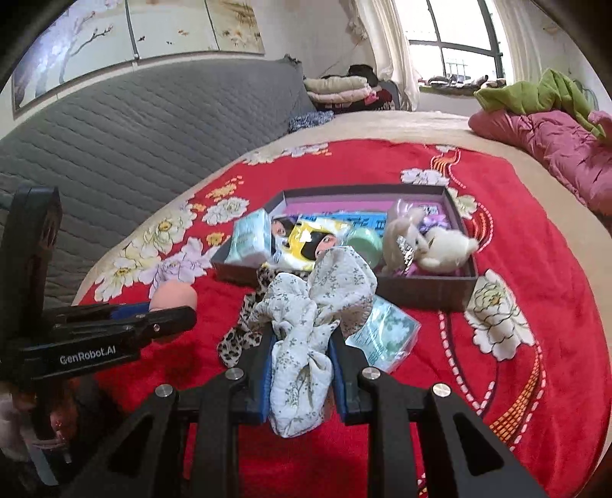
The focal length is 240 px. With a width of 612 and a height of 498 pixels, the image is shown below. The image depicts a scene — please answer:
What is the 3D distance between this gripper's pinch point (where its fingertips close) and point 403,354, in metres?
0.09

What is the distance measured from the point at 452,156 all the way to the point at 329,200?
370mm

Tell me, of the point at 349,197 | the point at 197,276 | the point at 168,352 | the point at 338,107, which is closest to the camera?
the point at 168,352

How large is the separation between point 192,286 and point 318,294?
0.738ft

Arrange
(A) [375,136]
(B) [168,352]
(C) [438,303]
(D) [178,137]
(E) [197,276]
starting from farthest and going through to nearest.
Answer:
(A) [375,136], (D) [178,137], (E) [197,276], (B) [168,352], (C) [438,303]

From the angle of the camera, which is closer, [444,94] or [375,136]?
[375,136]

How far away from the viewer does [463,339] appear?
0.16 meters

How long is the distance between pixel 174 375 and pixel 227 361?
0.07 m

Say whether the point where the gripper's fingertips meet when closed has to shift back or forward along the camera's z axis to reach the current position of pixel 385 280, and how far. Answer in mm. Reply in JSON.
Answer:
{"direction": "forward", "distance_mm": 66}

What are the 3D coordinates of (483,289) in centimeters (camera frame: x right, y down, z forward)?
(17.6, 2.1, 18.0)

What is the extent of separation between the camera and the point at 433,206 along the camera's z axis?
32.2 cm

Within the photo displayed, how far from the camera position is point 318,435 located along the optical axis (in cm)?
13.7

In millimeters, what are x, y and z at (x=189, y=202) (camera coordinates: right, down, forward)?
(-293, -170, 537)

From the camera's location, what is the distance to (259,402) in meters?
0.07

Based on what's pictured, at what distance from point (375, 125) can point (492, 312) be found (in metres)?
1.08

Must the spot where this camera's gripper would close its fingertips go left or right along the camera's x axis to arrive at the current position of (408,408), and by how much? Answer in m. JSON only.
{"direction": "right", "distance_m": 0.032}

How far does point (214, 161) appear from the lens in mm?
817

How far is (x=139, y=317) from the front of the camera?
0.396 ft

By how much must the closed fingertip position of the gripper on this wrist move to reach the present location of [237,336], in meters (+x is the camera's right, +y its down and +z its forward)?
(-0.062, 0.026, 0.074)

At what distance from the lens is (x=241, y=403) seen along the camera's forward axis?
0.212 feet

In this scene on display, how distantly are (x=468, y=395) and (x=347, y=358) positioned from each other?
12.9cm

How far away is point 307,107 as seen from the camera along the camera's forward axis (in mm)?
1473

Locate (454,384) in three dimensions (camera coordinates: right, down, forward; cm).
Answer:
(11.7, 9.0, 13.9)

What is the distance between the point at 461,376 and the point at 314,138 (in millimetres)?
980

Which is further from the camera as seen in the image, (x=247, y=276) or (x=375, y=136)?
(x=375, y=136)

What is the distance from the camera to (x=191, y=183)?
2.402 feet

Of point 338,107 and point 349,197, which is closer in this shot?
point 349,197
